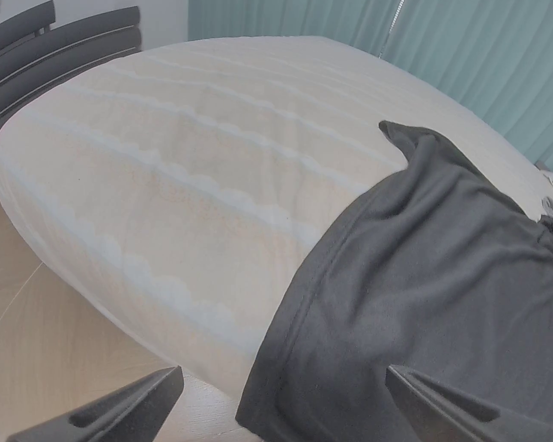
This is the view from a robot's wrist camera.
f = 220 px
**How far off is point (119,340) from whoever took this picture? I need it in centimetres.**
39.7 cm.

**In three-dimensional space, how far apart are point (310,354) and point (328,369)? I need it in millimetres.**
13 mm.

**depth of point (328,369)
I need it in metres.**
0.095 m.

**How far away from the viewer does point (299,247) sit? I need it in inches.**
5.5 in.

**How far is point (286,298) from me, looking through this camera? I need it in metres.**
0.117 m.

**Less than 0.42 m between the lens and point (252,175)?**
Yes.

